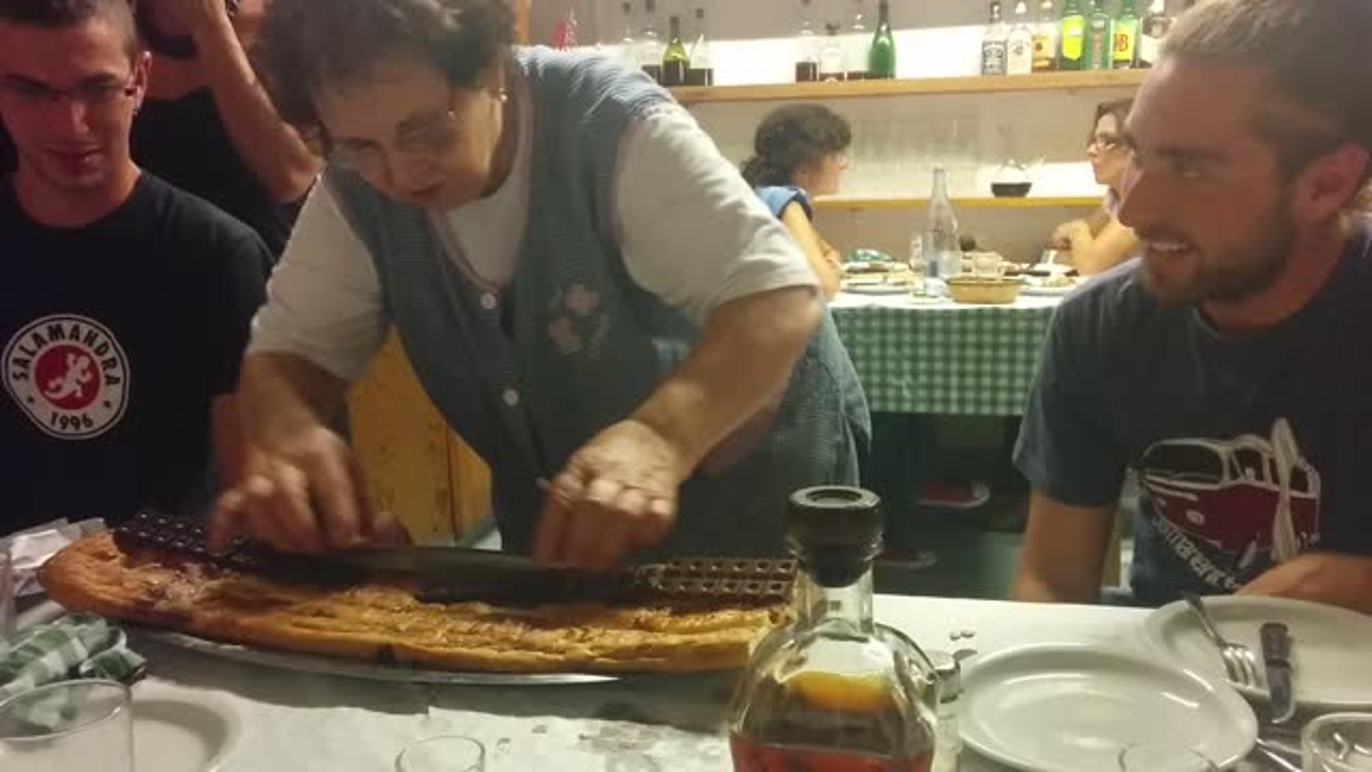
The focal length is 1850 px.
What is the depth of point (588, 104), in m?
1.925
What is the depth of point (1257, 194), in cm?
198.4
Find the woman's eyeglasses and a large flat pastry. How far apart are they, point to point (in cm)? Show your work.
Woman's eyeglasses: pixel (401, 144), depth ~ 179.7 cm
Large flat pastry: pixel (399, 618), depth ~ 164.6 cm
Gap in the image plane ~ 44.2 cm
Depth gap = 179.7 - 164.6 = 15.1 cm
Distance = sqrt(gap in the image plane**2 + depth gap**2) = sqrt(44.2**2 + 15.1**2) = 46.7 cm
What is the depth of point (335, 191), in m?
1.975
